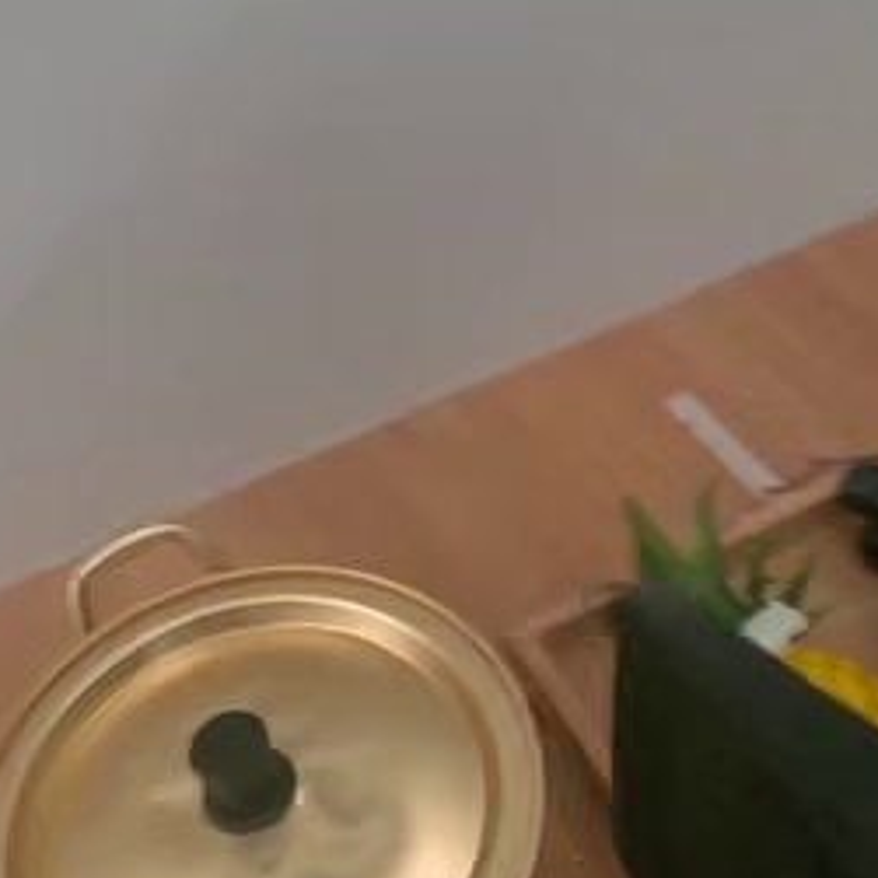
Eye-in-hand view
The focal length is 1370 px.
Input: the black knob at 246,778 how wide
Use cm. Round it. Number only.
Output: 2
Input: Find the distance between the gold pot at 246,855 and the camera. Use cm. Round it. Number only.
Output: 37
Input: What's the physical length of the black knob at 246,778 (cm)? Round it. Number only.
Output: 3
